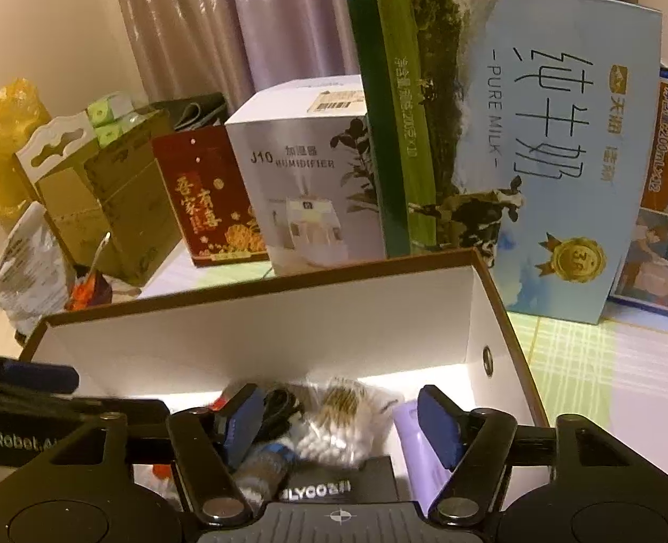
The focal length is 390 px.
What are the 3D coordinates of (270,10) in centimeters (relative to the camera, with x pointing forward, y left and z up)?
(110.9, 21.3, 87.0)

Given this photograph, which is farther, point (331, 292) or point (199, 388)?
point (199, 388)

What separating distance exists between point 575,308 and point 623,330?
0.192 ft

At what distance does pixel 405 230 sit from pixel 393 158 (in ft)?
0.214

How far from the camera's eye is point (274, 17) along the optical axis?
44.46 inches

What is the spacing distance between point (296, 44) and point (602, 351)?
128.9 cm

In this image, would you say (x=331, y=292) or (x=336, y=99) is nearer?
(x=331, y=292)

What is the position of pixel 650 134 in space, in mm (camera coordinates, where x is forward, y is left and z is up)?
(186, -203, 93)

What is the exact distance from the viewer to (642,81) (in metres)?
0.168

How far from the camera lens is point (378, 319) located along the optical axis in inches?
10.54

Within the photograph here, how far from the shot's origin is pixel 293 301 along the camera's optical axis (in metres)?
0.256

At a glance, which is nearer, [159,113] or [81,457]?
[81,457]

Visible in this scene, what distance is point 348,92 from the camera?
0.305 meters

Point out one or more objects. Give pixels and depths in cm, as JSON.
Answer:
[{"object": "black box", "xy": [341, 483], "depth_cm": 20.7}, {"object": "tall milk carton", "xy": [506, 152], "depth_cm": 24.5}]

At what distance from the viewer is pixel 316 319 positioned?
26.7 cm

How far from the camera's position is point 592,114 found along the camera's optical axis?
19.9cm

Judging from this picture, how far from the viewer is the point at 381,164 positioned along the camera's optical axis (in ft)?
0.962

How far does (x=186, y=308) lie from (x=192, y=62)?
151.7 centimetres
